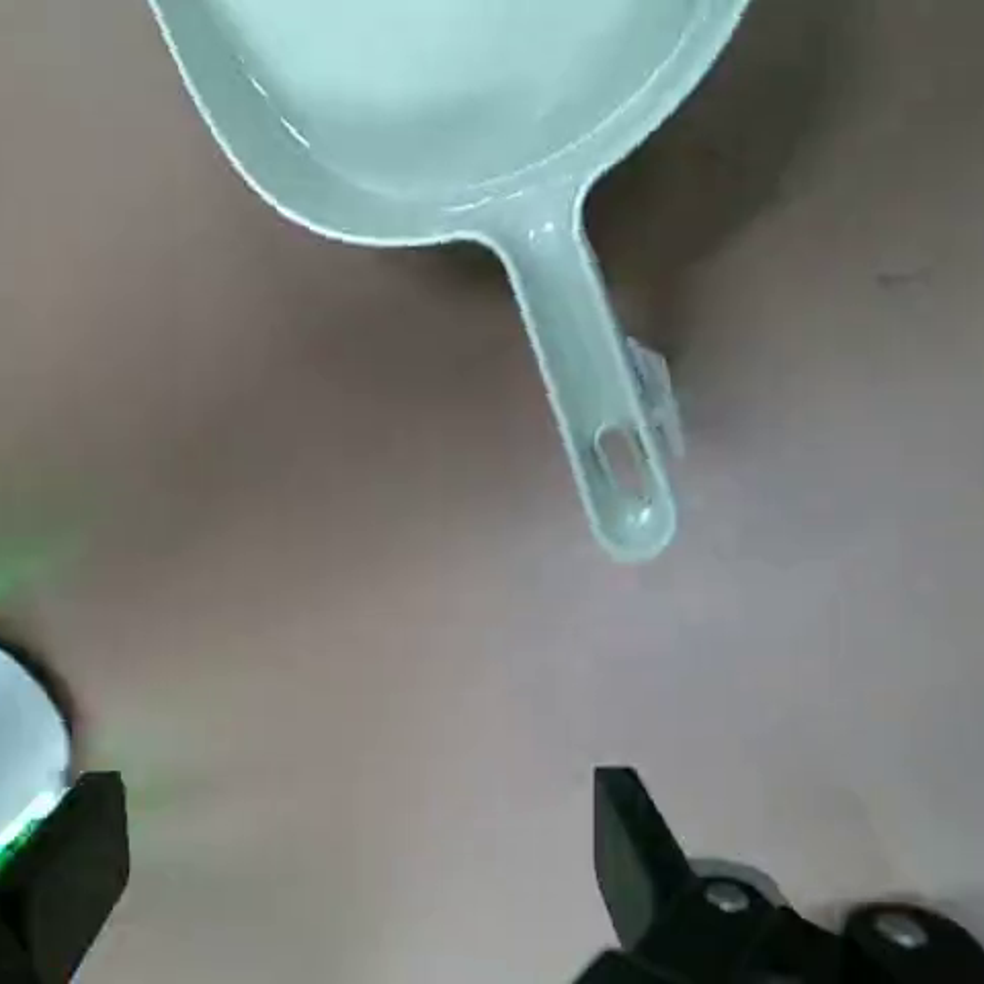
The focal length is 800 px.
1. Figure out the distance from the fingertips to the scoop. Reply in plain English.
It measures 27.9 centimeters.
